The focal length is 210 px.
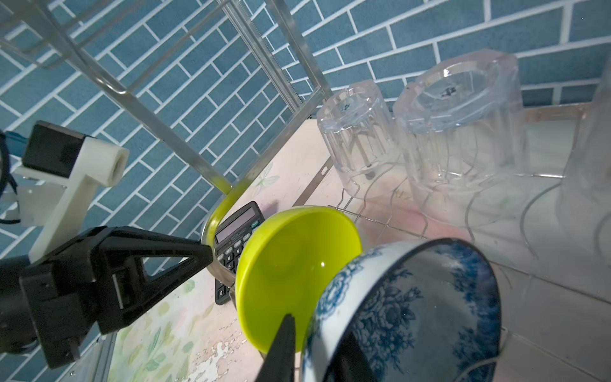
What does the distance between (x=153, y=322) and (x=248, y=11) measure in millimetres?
694

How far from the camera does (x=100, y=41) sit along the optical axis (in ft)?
1.40

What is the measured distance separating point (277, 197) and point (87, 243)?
321mm

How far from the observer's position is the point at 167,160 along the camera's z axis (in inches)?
21.01

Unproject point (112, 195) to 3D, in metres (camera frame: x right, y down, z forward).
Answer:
(-0.454, -0.011, 0.492)

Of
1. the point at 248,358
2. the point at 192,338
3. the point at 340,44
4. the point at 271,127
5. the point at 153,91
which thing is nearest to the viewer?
the point at 248,358

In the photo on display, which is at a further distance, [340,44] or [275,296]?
[340,44]

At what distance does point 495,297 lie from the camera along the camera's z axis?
4.51 inches

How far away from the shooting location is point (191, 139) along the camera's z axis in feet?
1.81

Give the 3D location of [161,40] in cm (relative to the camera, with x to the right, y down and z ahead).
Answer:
(-33.0, -33.0, 47.5)

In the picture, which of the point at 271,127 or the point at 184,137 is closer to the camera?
the point at 184,137

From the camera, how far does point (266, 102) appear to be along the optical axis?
635 millimetres

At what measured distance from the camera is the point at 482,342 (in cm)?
11.9

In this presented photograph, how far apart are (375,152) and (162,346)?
0.47 meters

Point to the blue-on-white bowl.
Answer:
(413, 314)

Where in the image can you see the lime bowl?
(290, 264)

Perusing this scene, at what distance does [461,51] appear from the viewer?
28.7 centimetres

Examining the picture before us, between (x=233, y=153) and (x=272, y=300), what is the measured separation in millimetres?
523

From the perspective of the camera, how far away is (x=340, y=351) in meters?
0.07
